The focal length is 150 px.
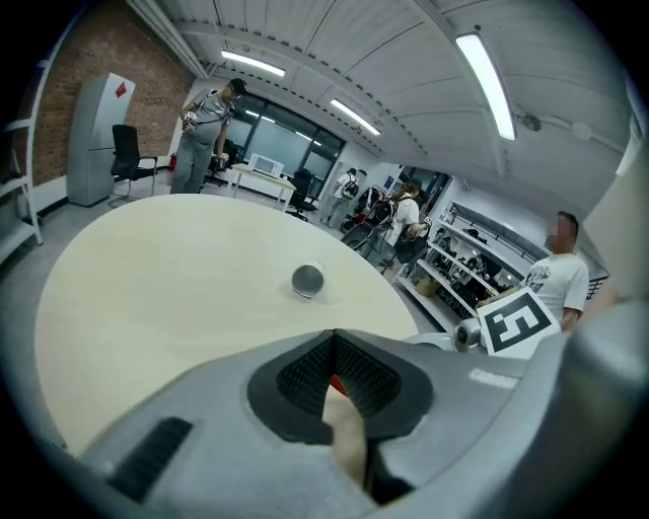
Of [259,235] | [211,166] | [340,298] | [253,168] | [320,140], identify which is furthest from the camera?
[320,140]

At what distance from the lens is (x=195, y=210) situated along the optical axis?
1.281 ft

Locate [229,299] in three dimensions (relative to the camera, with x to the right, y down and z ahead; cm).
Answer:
(-17.0, 7.2, 22.8)

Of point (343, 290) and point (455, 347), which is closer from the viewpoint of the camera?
point (455, 347)

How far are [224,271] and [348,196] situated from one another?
12.550 feet

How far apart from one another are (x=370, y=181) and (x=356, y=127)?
190.6 cm

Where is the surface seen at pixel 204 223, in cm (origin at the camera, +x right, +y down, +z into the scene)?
(-36.2, -9.7, 36.3)

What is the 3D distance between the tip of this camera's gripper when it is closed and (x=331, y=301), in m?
0.250

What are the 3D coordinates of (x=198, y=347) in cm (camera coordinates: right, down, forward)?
(-16.7, 11.4, 14.1)

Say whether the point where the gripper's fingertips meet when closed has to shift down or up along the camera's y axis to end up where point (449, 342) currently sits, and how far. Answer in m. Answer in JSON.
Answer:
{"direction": "down", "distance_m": 0.050}

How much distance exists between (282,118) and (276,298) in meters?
5.137

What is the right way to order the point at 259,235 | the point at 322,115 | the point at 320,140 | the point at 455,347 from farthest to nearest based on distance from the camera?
1. the point at 320,140
2. the point at 322,115
3. the point at 259,235
4. the point at 455,347

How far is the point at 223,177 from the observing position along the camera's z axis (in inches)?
129.98

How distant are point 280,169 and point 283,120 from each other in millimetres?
2752

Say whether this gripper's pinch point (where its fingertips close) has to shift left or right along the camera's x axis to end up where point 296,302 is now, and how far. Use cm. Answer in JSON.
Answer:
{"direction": "left", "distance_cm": 7.6}

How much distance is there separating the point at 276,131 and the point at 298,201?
251.8cm

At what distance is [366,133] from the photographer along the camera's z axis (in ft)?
11.439

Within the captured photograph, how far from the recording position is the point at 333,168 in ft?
14.833

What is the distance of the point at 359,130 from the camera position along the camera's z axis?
3.493m

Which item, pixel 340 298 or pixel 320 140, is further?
pixel 320 140

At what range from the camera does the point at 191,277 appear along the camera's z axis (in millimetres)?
216

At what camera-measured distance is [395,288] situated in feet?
8.709

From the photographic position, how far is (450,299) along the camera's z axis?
7.657 feet

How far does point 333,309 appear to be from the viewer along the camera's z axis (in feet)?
1.087

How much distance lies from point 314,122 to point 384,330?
17.371 feet

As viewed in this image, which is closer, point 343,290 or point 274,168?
point 343,290

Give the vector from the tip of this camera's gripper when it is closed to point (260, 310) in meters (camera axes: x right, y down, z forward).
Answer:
(-0.129, 0.039, 0.132)
